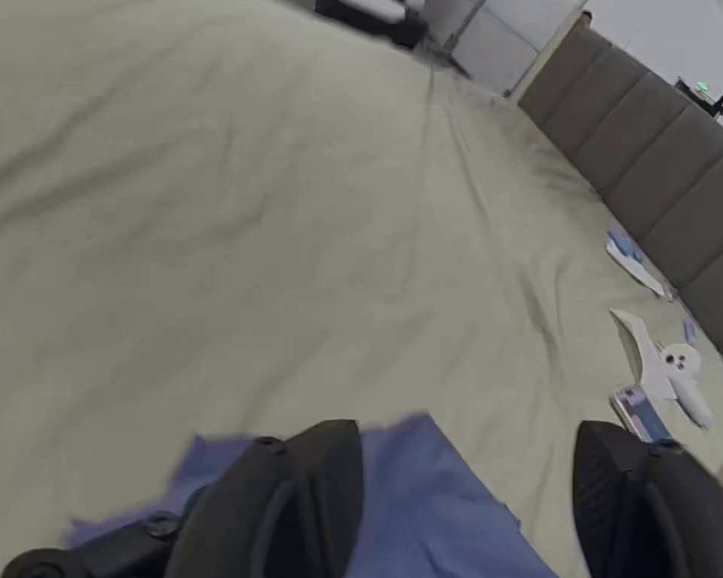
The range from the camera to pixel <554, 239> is 630 mm.
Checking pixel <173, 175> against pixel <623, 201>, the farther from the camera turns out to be pixel <623, 201>.
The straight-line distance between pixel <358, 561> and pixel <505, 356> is 246 mm.
